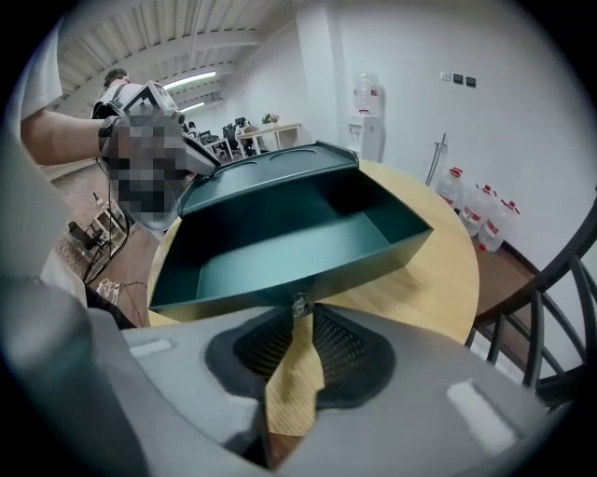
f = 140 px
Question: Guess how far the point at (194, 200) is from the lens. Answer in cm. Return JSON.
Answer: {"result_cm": 15.7}

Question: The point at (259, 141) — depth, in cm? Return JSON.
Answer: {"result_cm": 333.8}

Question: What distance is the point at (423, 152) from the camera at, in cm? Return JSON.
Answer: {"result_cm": 103.8}

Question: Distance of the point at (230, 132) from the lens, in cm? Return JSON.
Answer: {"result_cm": 359.4}

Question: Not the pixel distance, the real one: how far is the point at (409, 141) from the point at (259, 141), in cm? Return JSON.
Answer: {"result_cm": 358.4}

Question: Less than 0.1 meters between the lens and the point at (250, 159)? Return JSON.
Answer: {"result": false}

